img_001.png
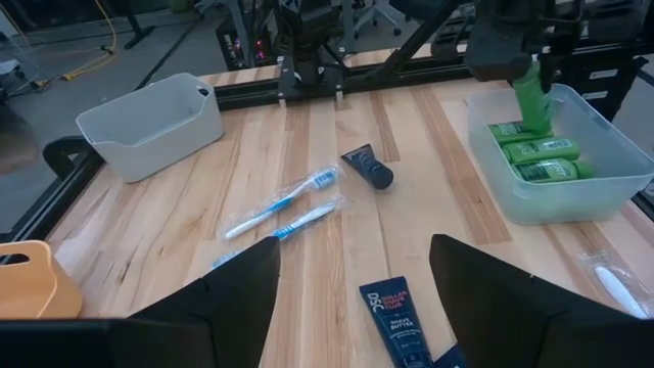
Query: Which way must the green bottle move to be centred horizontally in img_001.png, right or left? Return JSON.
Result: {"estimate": "left"}
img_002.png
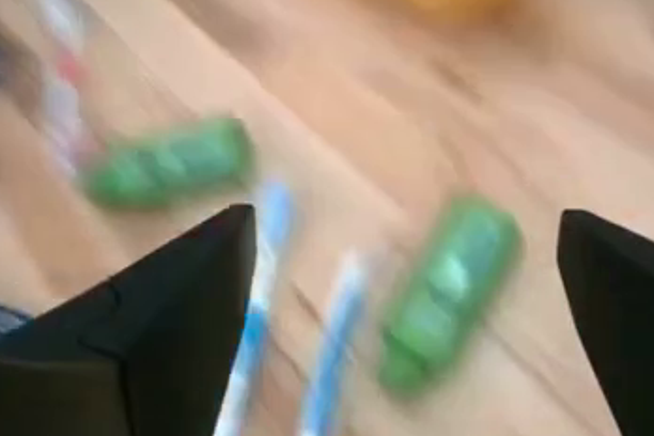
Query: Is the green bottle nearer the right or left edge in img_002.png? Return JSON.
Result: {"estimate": "right"}
